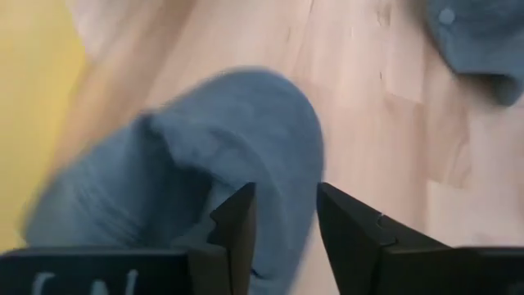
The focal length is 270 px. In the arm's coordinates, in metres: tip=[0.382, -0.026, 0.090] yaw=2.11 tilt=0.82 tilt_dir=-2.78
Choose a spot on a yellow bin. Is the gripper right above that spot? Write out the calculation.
Yellow bin: pixel (42, 57)
Going straight down, the gripper lands at: (266, 220)
Error right in the picture ≈ -0.146 m
Error up in the picture ≈ 0.097 m
Picture right, in the arm's axes = (cos(yaw), sin(yaw)) = (cos(2.11), sin(2.11)) = (-0.513, 0.858)
Picture up, in the arm's axes = (-sin(yaw), cos(yaw)) = (-0.858, -0.513)
Move = error right × picture right + error up × picture up = -0.146 × (-0.513, 0.858) + 0.097 × (-0.858, -0.513) = (-0.008, -0.175) m
New position = tip + move = (0.382, -0.026) + (-0.008, -0.175) = (0.374, -0.201) m
Distance to move = √((-0.008)² + (-0.175)²) = 0.175 m
Lined up (within 0.02 m)? 0.175 ≥ 0.02, so no
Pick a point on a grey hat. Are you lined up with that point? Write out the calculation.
Grey hat: pixel (476, 25)
Going straight down, the gripper lands at: (266, 220)
Error right in the picture ≈ 0.224 m
Error up in the picture ≈ 0.205 m
Picture right, in the arm's axes = (cos(yaw), sin(yaw)) = (cos(2.11), sin(2.11)) = (-0.513, 0.858)
Picture up, in the arm's axes = (-sin(yaw), cos(yaw)) = (-0.858, -0.513)
Move = error right × picture right + error up × picture up = 0.224 × (-0.513, 0.858) + 0.205 × (-0.858, -0.513) = (-0.291, 0.087) m
New position = tip + move = (0.382, -0.026) + (-0.291, 0.087) = (0.091, 0.061) m
Distance to move = √((-0.291)² + 0.087²) = 0.304 m
Lined up (within 0.02 m)? 0.304 ≥ 0.02, so no
